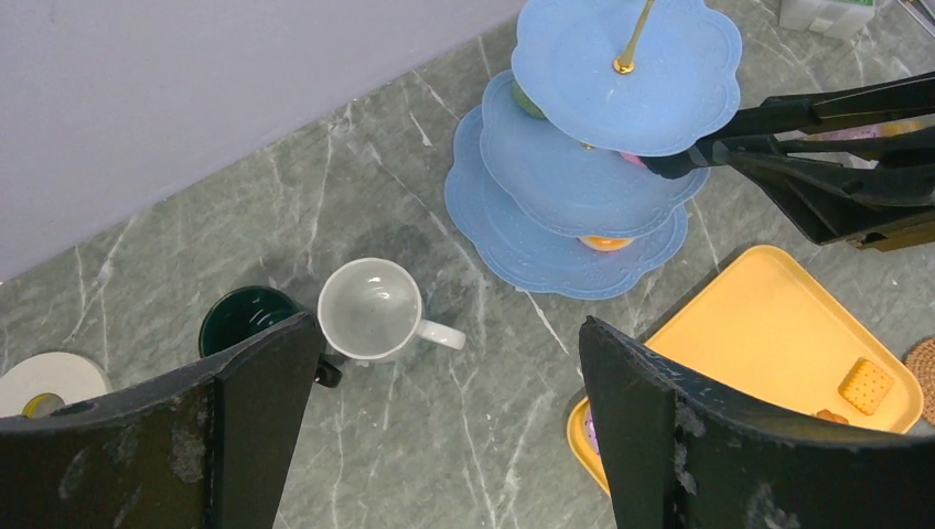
[request] If I'm facing the camera, should I look to my right or left of the white mug @ x=372, y=322 to find the gold handle @ x=624, y=63?
[reply] left
[request] If the photo were flipped upside down, which of the gold handle @ x=624, y=63 or the white mug @ x=372, y=322 would end up nearer the top edge?
[reply] the white mug
[request] Does nudging the gold handle @ x=624, y=63 toward the right edge of the picture mean closing in on the white mug @ x=372, y=322 sideways?
[reply] no
